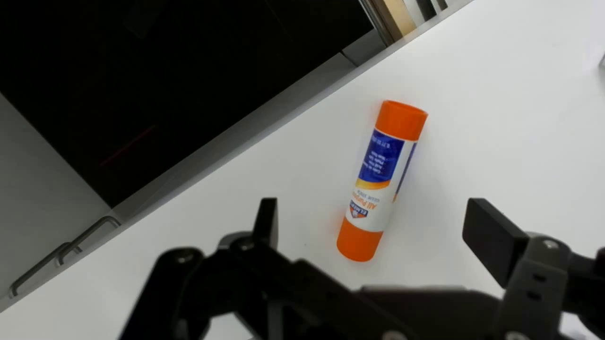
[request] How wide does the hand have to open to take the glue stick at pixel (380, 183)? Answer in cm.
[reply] 2.5 cm
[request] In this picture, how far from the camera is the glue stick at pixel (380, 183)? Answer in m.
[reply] 0.199 m
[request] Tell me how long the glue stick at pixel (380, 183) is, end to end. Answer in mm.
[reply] 101 mm
